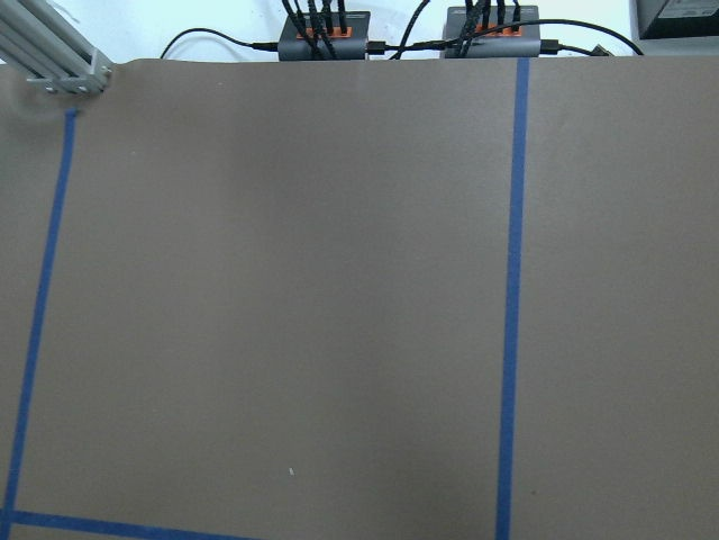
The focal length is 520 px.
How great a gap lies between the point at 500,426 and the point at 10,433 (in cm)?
40.3

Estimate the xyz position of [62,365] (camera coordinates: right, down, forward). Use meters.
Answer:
(-0.252, 0.082, 0.439)

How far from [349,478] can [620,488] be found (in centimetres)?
19.7

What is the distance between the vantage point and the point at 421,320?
1.341 feet

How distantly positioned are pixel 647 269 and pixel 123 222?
0.433 m

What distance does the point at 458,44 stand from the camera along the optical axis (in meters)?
0.471

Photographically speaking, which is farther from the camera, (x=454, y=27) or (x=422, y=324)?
(x=454, y=27)

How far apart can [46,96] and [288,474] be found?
40.6 cm

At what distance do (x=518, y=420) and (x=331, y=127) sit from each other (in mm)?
280

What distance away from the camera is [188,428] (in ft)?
1.368

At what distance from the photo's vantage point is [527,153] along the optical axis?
42.0 cm

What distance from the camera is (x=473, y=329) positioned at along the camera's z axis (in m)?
0.403

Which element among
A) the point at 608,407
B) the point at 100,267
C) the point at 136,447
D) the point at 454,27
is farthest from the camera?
the point at 454,27

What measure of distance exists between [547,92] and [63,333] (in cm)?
45.5

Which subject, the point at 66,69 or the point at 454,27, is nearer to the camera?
the point at 66,69

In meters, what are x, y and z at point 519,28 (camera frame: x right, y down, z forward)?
(0.151, -0.226, 0.488)

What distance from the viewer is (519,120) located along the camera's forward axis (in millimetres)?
425

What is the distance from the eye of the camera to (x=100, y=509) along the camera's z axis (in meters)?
0.414

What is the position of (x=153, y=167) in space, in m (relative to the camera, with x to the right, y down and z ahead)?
(-0.183, -0.089, 0.458)

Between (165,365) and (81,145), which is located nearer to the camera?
(165,365)

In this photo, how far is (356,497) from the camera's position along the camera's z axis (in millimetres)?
393

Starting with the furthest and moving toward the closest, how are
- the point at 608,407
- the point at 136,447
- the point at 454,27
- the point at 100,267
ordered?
the point at 454,27 > the point at 100,267 > the point at 136,447 > the point at 608,407

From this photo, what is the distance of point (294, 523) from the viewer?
0.395 metres
